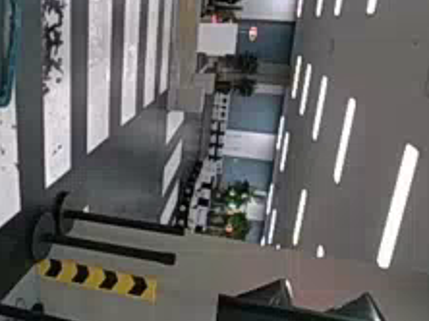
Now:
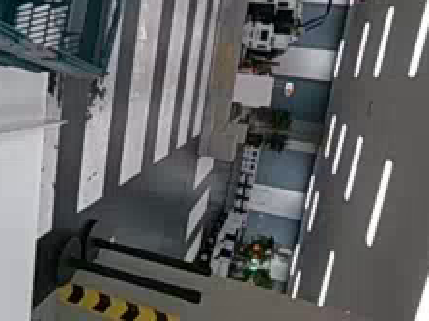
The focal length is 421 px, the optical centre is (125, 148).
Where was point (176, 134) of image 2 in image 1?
[142, 93]
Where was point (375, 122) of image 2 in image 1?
[337, 61]
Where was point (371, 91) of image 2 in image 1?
[333, 30]
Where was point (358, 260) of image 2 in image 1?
[328, 197]
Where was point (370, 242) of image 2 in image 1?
[337, 179]
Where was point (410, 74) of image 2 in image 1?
[369, 11]
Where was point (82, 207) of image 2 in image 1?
[50, 182]
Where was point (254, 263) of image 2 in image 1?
[231, 208]
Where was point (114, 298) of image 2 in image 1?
[92, 268]
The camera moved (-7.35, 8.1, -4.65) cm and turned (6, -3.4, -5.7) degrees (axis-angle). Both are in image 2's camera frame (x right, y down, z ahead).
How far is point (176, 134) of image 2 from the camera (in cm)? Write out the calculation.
In image 1: (142, 93)
Lens distortion: small
Without the rotation = (142, 93) rotated by (-6, 3.4, 5.7) degrees = (170, 140)
Disparity in x = 170 - 176 = -6 px, too small to triangulate
Depth by eye ~ 508.3 cm
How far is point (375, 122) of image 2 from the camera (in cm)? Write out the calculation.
In image 1: (337, 61)
Lens distortion: small
Without the rotation = (337, 61) rotated by (-6, 3.4, 5.7) degrees = (372, 127)
Disparity in y = 127 - 122 = 5 px, too small to triangulate
Depth by eye ~ 706.4 cm
